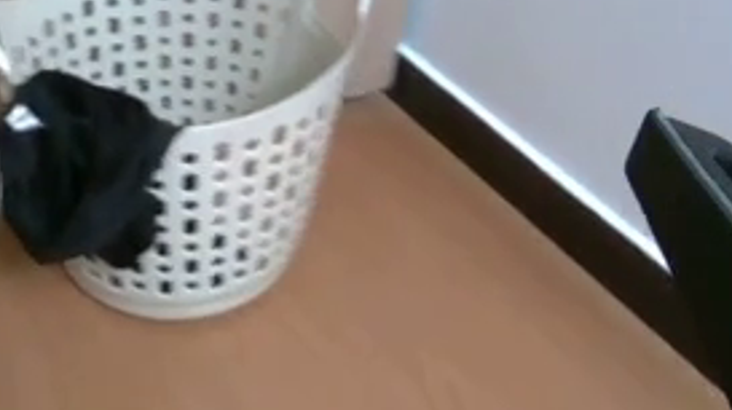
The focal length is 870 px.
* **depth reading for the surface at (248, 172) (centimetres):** 91.4
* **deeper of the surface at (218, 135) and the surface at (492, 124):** surface at (492, 124)
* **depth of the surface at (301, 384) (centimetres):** 103.3
